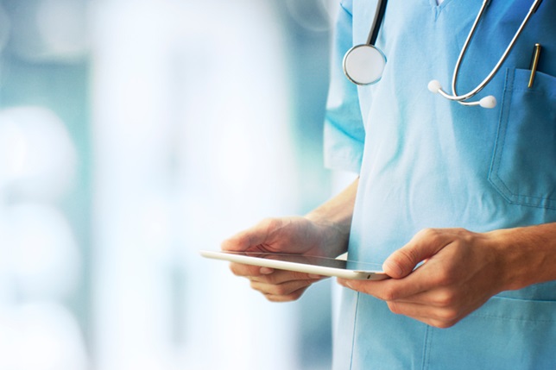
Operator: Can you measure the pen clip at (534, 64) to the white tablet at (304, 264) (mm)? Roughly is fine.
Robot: 323 millimeters
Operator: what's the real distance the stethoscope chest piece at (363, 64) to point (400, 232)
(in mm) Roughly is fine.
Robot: 199 millimeters
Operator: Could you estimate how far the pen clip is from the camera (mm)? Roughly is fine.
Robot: 862 millimeters
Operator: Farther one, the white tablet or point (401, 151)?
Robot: point (401, 151)
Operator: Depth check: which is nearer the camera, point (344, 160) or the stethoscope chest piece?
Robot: the stethoscope chest piece
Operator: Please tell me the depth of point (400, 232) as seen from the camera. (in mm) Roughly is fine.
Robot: 953 millimeters
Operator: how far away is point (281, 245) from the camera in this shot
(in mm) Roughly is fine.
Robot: 975 millimeters
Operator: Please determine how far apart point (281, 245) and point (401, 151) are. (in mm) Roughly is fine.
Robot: 179 millimeters
